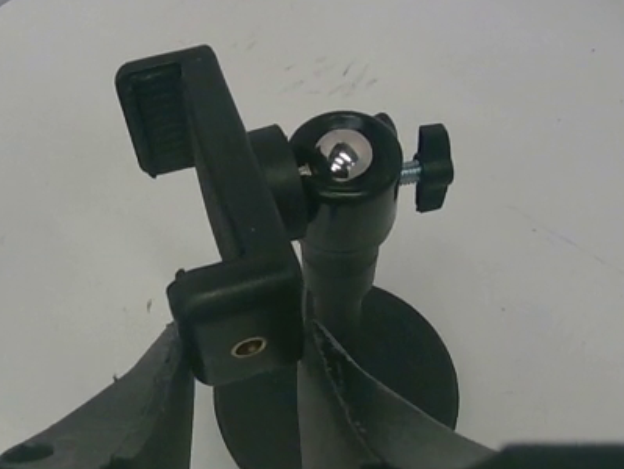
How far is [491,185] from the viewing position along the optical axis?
1.168 feet

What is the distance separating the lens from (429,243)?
335 mm

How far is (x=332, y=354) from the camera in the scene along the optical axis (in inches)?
4.63

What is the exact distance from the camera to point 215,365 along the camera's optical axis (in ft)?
0.39

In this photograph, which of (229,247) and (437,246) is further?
(437,246)

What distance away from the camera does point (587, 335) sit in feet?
1.00

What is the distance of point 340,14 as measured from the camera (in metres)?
0.44

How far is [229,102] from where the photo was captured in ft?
0.43

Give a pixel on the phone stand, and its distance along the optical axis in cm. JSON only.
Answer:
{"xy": [238, 200], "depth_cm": 11.7}

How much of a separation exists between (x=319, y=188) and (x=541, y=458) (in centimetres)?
11.1

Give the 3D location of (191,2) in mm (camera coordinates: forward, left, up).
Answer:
(454, 90, 172)

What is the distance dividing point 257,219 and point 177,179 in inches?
10.10

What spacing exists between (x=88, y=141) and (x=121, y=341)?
0.14m

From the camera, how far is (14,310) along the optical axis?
311mm

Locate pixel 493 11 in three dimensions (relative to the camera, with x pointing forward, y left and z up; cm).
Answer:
(44.0, -12.4, 15.3)

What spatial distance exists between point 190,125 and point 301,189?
0.03 meters

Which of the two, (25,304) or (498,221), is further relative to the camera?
(498,221)

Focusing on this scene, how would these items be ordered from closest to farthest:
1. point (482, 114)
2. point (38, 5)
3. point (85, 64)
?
point (482, 114), point (85, 64), point (38, 5)
